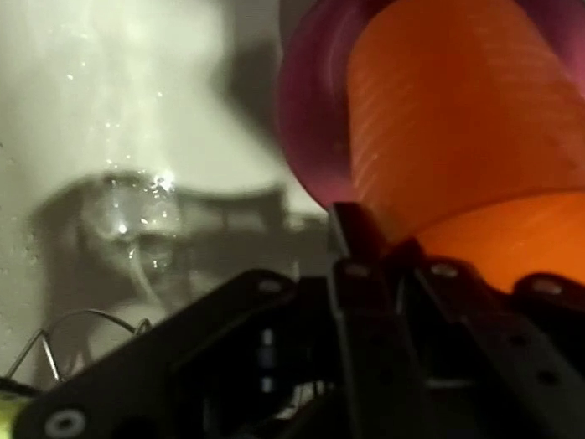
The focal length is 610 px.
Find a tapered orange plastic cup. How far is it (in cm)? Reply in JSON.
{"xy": [497, 175], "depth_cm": 13.5}
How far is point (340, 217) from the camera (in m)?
0.158
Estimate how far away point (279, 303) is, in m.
0.116
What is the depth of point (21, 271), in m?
0.296
